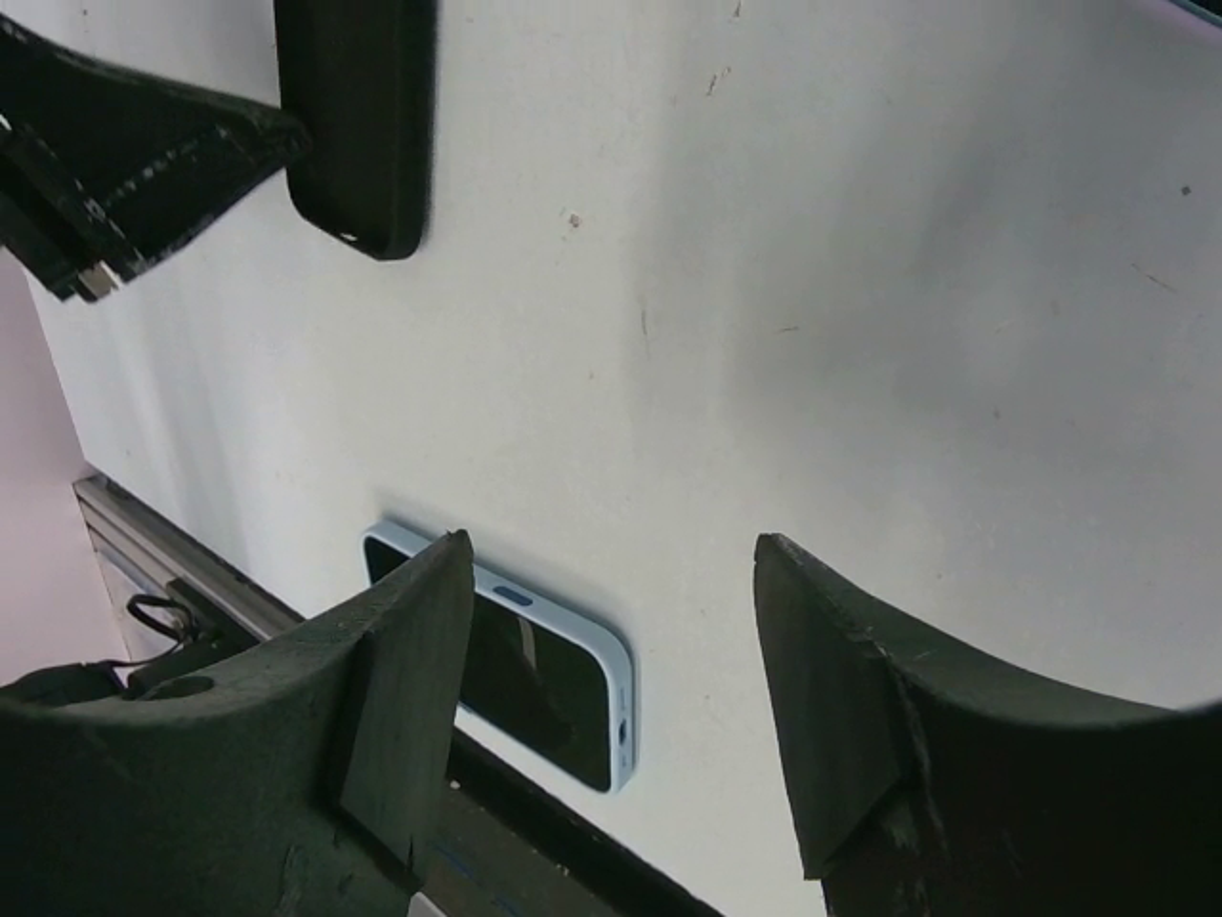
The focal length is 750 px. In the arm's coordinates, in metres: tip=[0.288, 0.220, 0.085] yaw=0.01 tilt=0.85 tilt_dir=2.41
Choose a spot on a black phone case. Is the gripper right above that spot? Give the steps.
Black phone case: pixel (358, 58)
Going straight down, the gripper lands at: (784, 455)
Error right in the image ≈ -0.158 m
Error up in the image ≈ 0.109 m
Image right, in the arm's axes = (cos(yaw), sin(yaw)) = (cos(0.01), sin(0.01)) = (1.000, 0.010)
Image up, in the arm's axes = (-sin(yaw), cos(yaw)) = (-0.010, 1.000)
Move = error right · image right + error up · image up = -0.158 · (1.000, 0.010) + 0.109 · (-0.010, 1.000) = (-0.159, 0.107) m
Target = tip + move = (0.288, 0.220) + (-0.159, 0.107) = (0.129, 0.327) m
Distance to move = √((-0.159)² + 0.107²) = 0.192 m
Lined up (within 0.02 m)? 0.192 ≥ 0.02, so no
